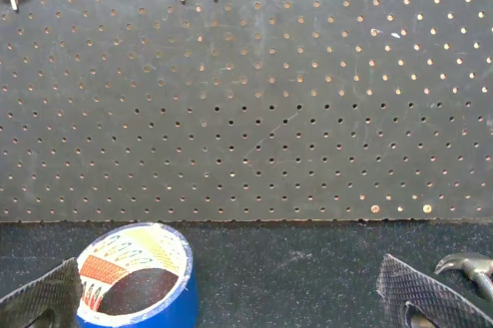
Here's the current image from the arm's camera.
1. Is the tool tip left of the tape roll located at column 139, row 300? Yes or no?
no
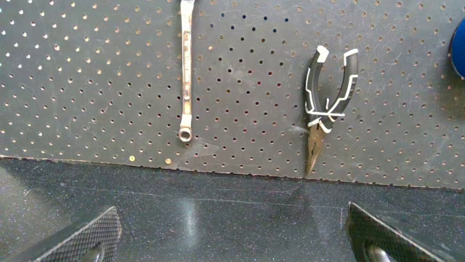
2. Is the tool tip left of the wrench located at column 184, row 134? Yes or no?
no
